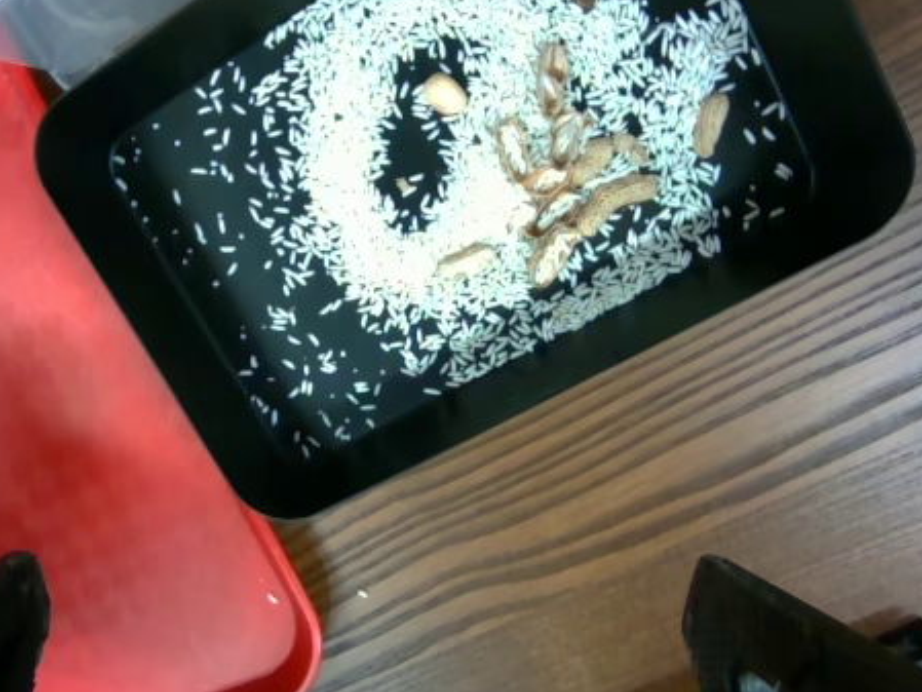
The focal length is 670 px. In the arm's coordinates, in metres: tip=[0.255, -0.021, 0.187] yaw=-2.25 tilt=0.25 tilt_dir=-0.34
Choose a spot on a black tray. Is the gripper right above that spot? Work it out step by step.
Black tray: at (830, 87)
Where the gripper would land: (406, 338)
Offset right in the image ~ 0.148 m
Offset up in the image ~ 0.097 m
Image right, in the arm's axes = (cos(yaw), sin(yaw)) = (cos(-2.25), sin(-2.25)) = (-0.628, -0.778)
Image up, in the arm's axes = (-sin(yaw), cos(yaw)) = (0.778, -0.628)
Move = offset right * image right + offset up * image up = 0.148 * (-0.628, -0.778) + 0.097 * (0.778, -0.628) = (-0.017, -0.176) m
Target = tip + move = (0.255, -0.021) + (-0.017, -0.176) = (0.238, -0.197) m
Distance to move = sqrt((-0.017)**2 + (-0.176)**2) = 0.177 m
Lined up (within 0.02 m)? 0.177 >= 0.02, so no
